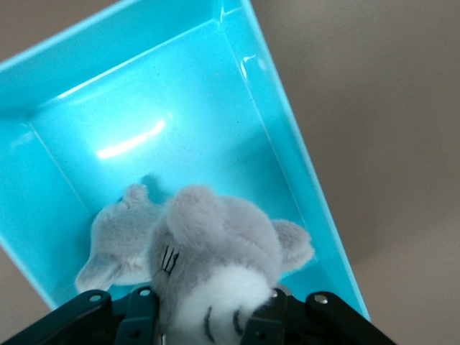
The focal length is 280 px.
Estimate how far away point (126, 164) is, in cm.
30.3
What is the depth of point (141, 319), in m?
0.095
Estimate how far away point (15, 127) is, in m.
0.267
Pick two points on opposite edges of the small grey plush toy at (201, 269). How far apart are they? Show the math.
Physical size: about 5.8 cm
Edge pixels: (150, 245), (266, 301)
Size in pixels = sqrt((266 - 150)^2 + (301 - 245)^2) = 129 px
